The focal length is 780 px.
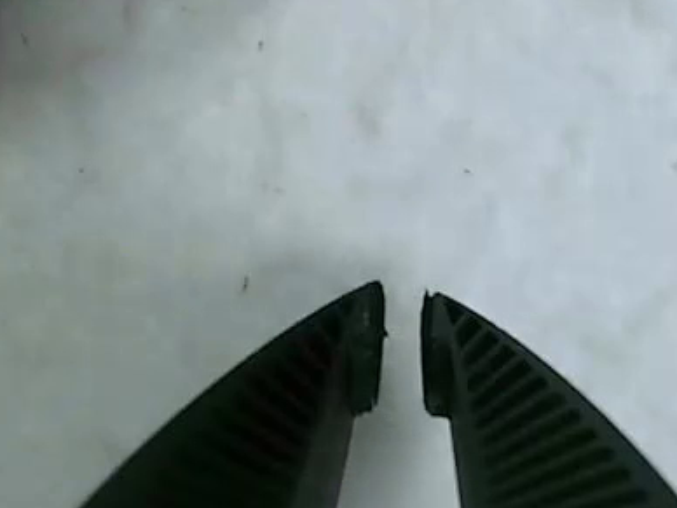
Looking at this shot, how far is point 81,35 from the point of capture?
144 millimetres

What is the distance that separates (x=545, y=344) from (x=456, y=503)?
0.031 m

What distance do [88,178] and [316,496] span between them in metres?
0.072

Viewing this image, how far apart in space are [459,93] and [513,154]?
0.014 metres

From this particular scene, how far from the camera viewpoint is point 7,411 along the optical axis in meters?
0.143

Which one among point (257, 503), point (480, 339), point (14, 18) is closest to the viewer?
point (257, 503)

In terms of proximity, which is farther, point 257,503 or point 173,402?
point 173,402

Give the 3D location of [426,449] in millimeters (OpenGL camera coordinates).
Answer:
(15, -33, -135)

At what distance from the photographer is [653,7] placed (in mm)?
132

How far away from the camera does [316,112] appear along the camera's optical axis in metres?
0.139

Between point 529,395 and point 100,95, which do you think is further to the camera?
point 100,95

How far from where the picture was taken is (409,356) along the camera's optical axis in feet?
0.445

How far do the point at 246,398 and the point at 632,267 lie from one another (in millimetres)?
69

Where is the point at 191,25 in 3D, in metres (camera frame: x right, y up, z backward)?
(-0.026, 0.040, -0.142)

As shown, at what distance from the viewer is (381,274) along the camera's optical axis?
0.448 ft

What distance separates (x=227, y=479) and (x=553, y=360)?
0.064m

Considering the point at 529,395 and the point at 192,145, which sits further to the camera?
the point at 192,145

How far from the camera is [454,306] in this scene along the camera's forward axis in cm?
12.7

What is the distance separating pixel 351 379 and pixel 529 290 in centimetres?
3.6

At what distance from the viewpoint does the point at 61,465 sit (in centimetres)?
14.2

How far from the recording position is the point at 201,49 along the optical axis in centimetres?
14.1

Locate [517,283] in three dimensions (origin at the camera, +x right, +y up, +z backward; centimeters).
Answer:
(3.1, -0.5, -13.4)

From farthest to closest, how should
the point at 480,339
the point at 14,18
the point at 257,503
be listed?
the point at 14,18
the point at 480,339
the point at 257,503
